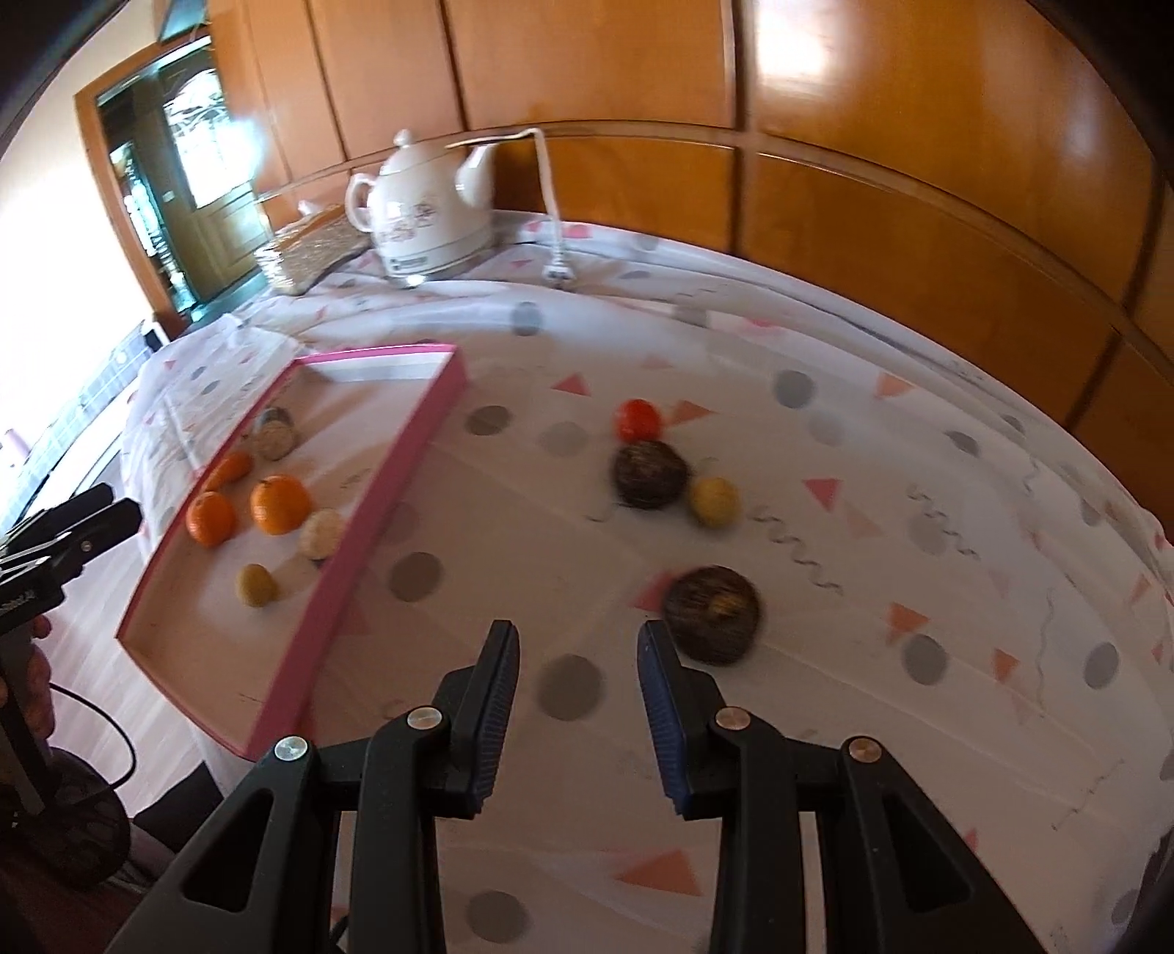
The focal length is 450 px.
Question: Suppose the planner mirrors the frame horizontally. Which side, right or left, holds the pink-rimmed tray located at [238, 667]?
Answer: Right

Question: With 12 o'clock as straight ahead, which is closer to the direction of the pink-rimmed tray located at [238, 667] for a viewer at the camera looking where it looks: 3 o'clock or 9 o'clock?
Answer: 9 o'clock

